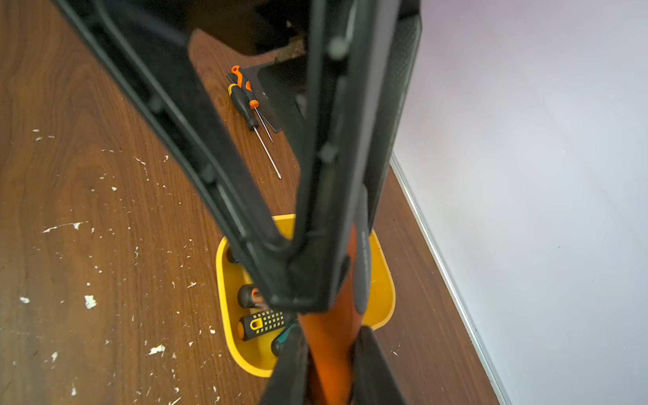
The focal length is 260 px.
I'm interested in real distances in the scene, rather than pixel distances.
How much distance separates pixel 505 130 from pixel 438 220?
204 mm

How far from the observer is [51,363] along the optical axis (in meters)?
0.255

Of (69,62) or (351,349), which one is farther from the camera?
(69,62)

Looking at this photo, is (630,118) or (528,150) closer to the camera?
(630,118)

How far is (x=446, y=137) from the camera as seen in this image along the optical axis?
550 millimetres

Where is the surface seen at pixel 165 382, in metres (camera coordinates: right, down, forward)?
(-0.173, 0.183, 0.290)

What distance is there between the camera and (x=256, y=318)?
13.10 inches

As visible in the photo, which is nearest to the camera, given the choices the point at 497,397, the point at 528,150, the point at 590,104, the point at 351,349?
the point at 351,349

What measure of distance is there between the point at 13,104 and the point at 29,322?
0.868 feet

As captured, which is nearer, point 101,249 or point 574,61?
point 101,249

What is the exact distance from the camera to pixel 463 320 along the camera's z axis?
1.836 feet

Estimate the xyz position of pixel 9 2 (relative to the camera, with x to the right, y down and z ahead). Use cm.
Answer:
(-48.1, -28.5, 38.3)

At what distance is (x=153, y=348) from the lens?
297 mm

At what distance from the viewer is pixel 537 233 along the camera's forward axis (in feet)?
1.458

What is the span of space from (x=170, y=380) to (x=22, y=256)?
0.658 ft

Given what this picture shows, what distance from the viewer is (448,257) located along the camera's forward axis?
57.0cm

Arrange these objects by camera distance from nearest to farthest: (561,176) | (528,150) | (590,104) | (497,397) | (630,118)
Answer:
(630,118), (590,104), (561,176), (528,150), (497,397)

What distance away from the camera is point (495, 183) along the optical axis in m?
0.485

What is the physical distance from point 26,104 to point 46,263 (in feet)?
0.698

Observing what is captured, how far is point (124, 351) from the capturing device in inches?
11.20

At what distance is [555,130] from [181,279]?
0.583m

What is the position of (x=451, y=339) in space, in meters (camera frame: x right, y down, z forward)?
(0.249, 0.250, 0.533)

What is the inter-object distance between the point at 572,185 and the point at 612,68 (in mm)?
154
